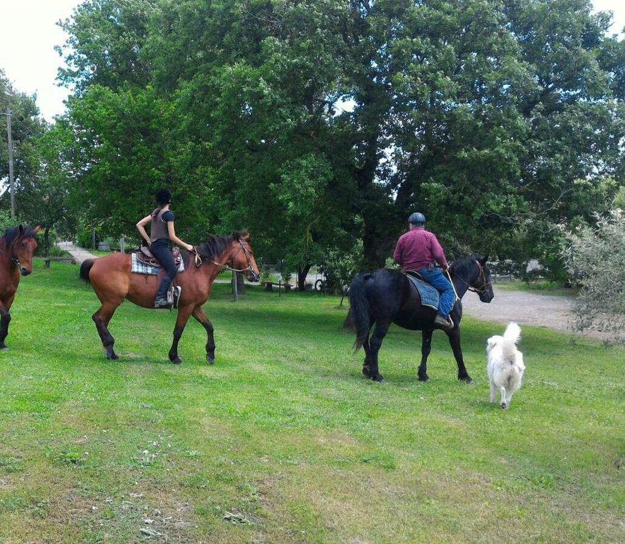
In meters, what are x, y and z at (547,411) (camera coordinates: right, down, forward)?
(3.64, 2.15, 9.88)

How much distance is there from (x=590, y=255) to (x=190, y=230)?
2829 cm

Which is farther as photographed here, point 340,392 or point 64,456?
point 340,392

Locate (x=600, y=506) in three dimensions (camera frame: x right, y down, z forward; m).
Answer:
(2.70, 2.19, 5.99)

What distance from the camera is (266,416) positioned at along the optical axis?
8203mm

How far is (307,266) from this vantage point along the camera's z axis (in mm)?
49156

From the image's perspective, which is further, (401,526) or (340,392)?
(340,392)

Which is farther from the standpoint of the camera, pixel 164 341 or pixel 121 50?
pixel 121 50

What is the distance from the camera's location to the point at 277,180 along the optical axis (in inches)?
860

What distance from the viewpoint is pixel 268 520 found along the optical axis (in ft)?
17.2

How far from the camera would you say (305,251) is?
2564 centimetres

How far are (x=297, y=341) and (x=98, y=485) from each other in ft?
45.0

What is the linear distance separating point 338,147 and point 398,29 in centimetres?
413

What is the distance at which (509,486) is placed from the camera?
630 cm

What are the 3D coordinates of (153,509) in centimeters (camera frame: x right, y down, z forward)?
(-130, 195, 523)

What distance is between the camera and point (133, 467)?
5969 mm

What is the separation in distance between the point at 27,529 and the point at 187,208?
29.5 meters

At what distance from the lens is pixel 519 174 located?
751 inches

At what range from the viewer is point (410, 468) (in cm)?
661

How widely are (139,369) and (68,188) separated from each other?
29442 millimetres

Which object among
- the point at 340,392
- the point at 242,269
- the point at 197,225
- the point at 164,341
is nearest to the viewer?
the point at 340,392

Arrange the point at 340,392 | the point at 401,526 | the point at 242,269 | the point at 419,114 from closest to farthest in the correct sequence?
the point at 401,526 → the point at 340,392 → the point at 242,269 → the point at 419,114

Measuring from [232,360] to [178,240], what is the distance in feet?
9.50
